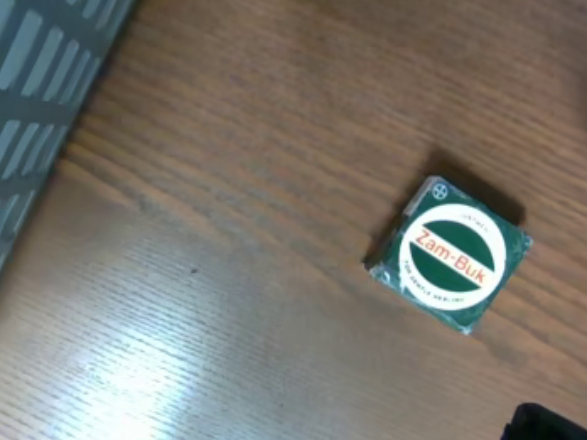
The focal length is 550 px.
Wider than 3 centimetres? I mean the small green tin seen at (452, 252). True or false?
true
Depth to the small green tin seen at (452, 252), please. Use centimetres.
approximately 28.8 centimetres
